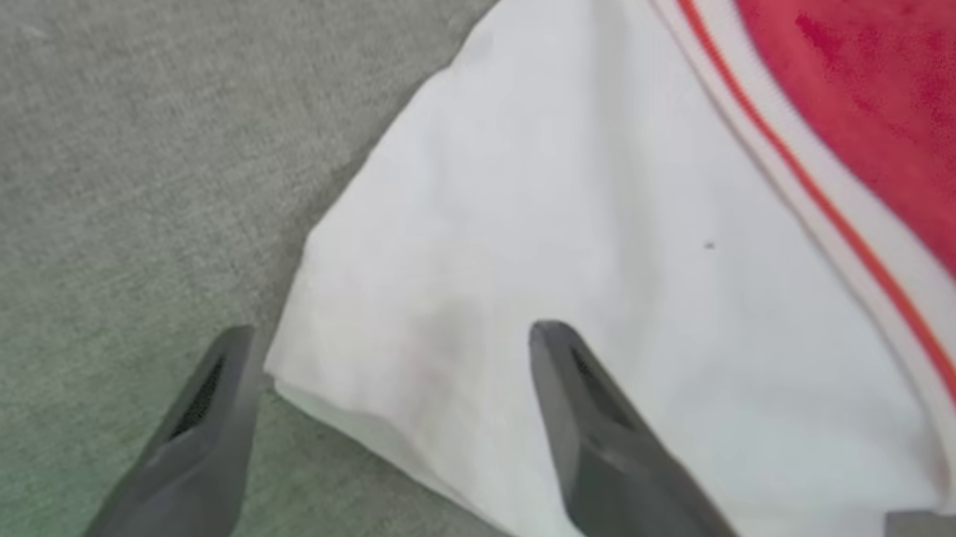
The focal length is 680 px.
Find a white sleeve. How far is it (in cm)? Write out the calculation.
Pixel: (560, 196)
Edges: (386, 133), (943, 480)
Size in the image = √((943 − 386)² + (480 − 133)²) = 656 px
True size ≈ 12.5 cm
Distance = focal length × true size / size in the image = 680 × 12.5 / 656 = 13.0 cm
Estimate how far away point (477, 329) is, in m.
0.123
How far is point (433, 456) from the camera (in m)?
0.118
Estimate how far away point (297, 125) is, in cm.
13.0
